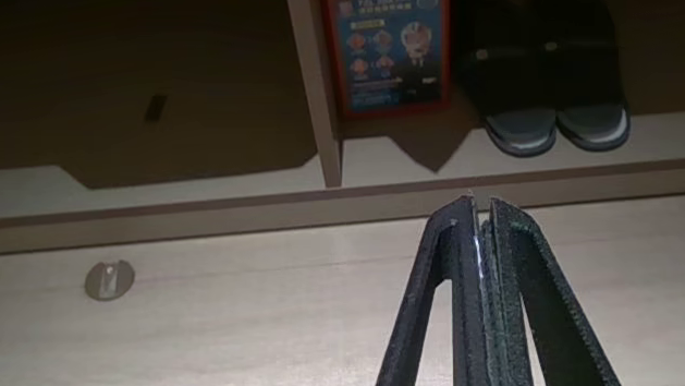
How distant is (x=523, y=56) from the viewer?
2.867 feet

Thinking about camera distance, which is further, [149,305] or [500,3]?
[500,3]

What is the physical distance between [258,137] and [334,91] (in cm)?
11.2

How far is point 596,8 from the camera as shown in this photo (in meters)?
0.929

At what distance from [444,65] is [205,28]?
360mm

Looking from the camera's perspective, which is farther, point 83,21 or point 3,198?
point 83,21

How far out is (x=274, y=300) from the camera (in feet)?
2.726

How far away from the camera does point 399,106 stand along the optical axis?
87.0 cm

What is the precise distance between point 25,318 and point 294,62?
0.450m

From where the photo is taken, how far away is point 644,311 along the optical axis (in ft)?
2.527

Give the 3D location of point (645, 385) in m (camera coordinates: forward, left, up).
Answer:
(0.720, -0.326, -0.206)

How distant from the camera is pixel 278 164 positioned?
85.7cm

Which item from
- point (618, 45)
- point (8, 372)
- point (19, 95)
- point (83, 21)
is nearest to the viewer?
point (8, 372)

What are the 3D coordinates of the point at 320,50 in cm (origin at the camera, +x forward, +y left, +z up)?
(68.8, 1.8, 13.3)

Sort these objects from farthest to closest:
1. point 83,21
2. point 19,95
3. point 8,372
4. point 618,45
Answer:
point 83,21 > point 19,95 > point 618,45 > point 8,372

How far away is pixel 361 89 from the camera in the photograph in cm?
84.8

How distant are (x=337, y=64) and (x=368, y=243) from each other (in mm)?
213

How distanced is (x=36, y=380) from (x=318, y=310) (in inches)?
12.52

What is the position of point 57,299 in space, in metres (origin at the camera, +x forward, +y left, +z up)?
(0.863, 0.332, -0.126)

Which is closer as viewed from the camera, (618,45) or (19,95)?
(618,45)

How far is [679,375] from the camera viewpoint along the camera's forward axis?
72.2 cm

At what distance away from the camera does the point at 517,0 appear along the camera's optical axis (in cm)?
97.4

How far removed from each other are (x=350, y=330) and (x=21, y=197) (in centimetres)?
41.2
